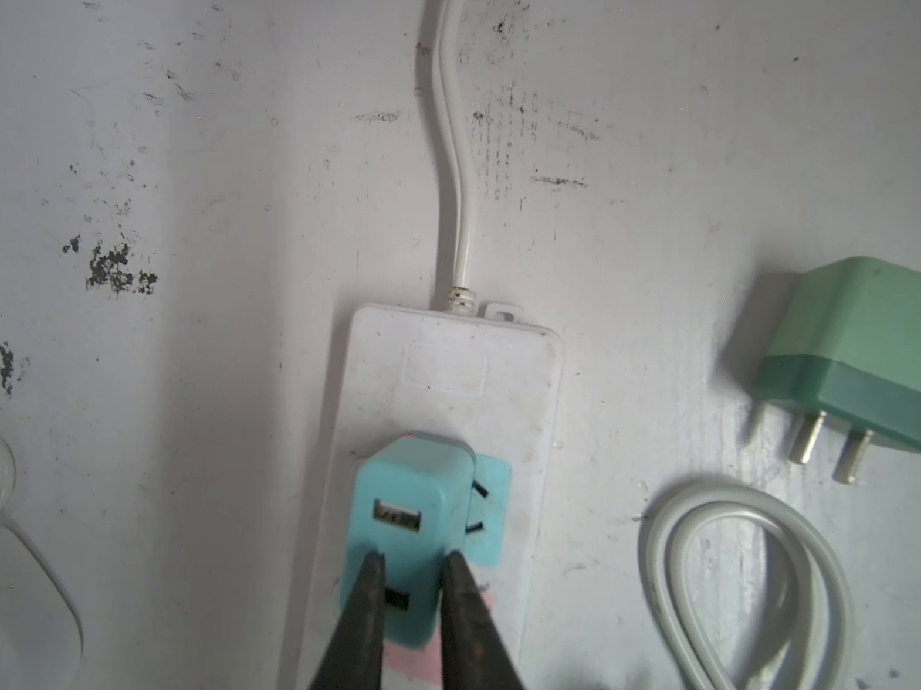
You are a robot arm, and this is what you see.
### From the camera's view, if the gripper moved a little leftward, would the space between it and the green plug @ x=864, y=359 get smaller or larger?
Larger.

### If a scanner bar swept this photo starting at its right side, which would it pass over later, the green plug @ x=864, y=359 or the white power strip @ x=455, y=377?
The white power strip.

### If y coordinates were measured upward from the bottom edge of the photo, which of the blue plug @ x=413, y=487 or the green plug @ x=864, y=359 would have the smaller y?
The blue plug.

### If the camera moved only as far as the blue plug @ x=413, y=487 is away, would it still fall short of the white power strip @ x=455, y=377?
Yes.

